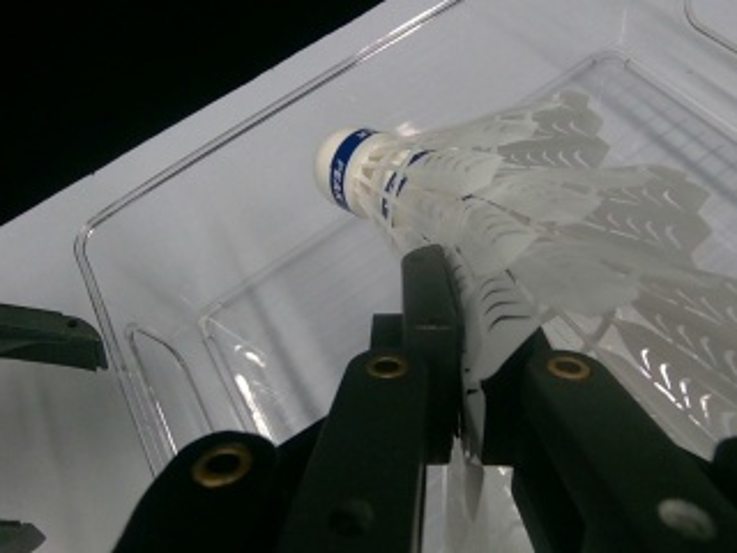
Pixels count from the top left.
I'd like the distance from the camera to the bin located at (155, 346). Measure in cm. Close to 24.4 cm.
At which pixel can you see the white feather shuttlecock, and how far away, in cm? (475, 194), 11.7 cm
